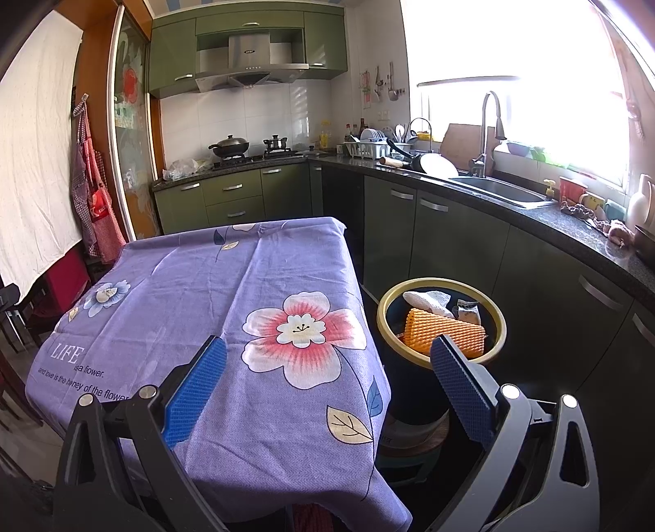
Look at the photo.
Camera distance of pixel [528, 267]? Approx. 48.1cm.
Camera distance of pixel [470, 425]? Approx. 6.6cm.
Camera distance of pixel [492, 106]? Approx. 77.6cm.
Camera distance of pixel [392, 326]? Approx. 44.1cm.
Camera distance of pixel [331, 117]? Approx. 224.3cm.
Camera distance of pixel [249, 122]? Approx. 199.4cm.
